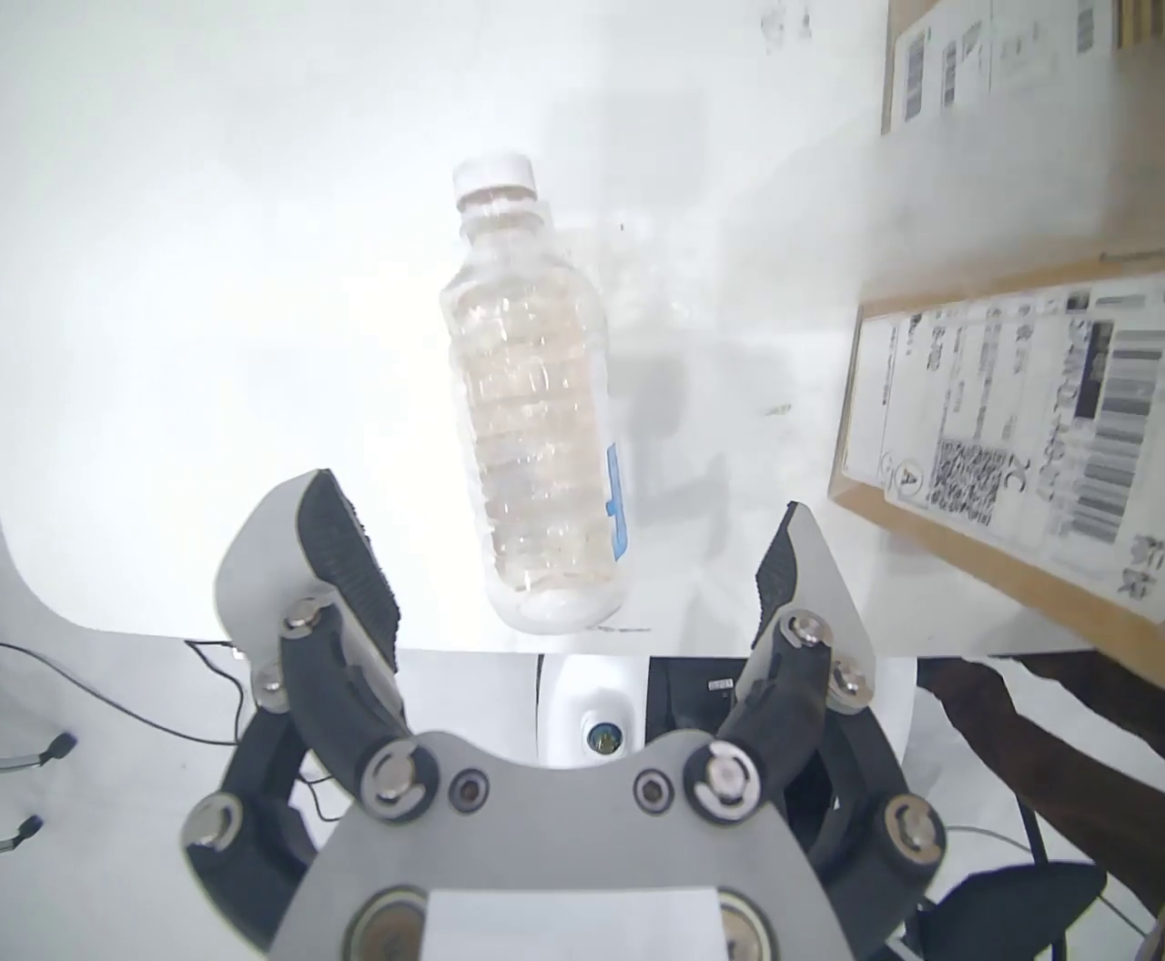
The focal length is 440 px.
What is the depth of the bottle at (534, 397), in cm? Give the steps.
Actual span ~ 17.9 cm
Edge pixels: (500, 152), (568, 633)
Apparent span = sqrt((568 - 500)**2 + (633 - 152)**2) = 486 px
Distance = focal length * actual span / apparent span = 440 * 17.9 / 486 = 16.2 cm
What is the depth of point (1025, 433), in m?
0.125
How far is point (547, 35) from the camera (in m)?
0.169
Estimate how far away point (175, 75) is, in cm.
16.6
